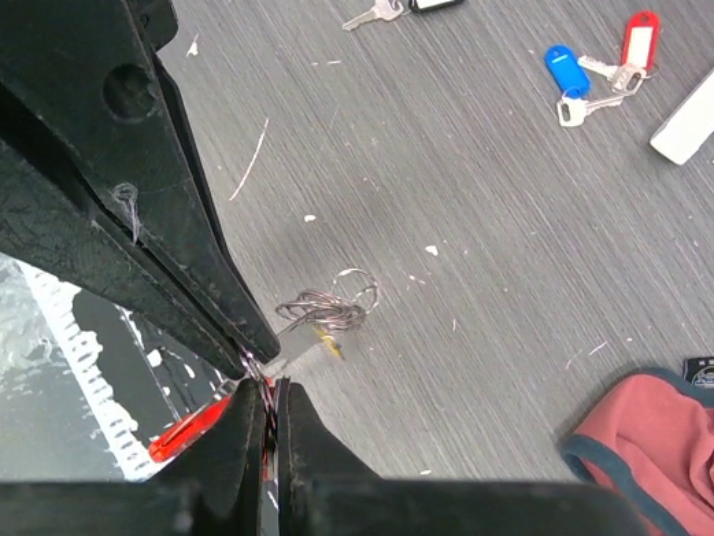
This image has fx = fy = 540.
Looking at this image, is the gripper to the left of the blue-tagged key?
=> Yes
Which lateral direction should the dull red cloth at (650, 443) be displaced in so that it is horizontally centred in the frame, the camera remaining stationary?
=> left
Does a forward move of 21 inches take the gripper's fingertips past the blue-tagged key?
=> Yes
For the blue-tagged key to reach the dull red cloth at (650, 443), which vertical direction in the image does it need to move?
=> down
